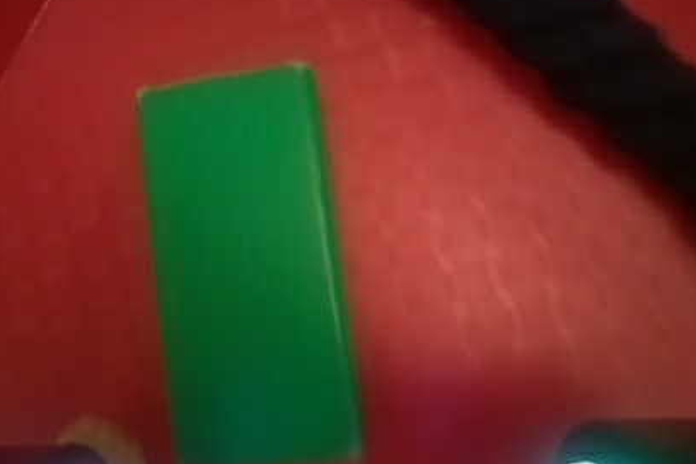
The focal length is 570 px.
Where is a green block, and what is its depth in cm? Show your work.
Position in the image: (243, 239)
Edges: (156, 285), (339, 262)
Apparent span = √((339 − 156)² + (285 − 262)²) = 184 px
True span ≈ 2.9 cm
Depth = focal length × true span ÷ apparent span = 570 × 2.9 ÷ 184 = 9.0 cm
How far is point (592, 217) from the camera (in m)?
0.10
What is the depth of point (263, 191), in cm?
8.9
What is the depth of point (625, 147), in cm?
9.7
